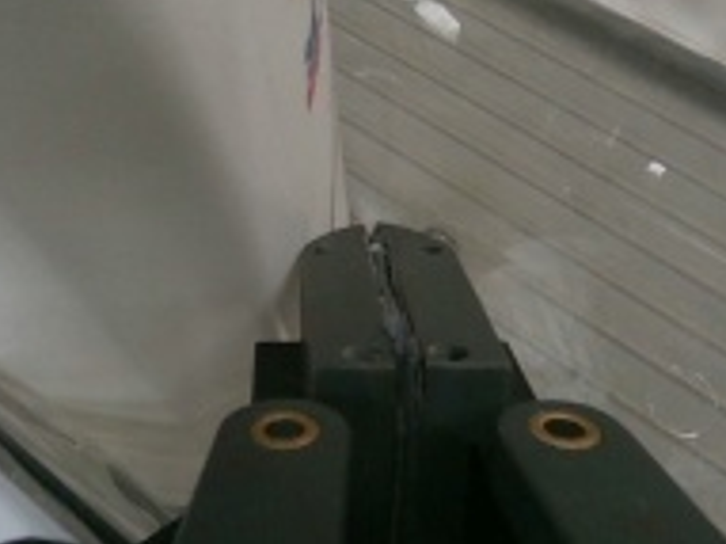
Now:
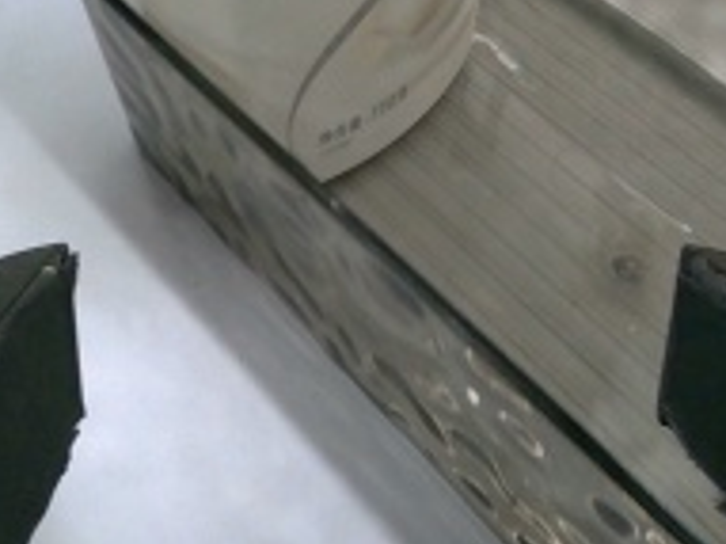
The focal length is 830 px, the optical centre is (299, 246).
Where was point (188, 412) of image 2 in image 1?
out of view
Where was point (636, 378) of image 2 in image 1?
hidden
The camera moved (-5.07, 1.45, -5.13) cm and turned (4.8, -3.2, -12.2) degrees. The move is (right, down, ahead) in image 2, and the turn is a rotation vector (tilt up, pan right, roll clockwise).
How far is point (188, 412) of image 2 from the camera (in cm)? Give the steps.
Match in image 1: out of view, so can't triangulate
Depth ≈ 20.8 cm
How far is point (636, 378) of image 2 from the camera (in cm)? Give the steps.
Match in image 1: hidden, so can't triangulate
Depth ≈ 20.7 cm
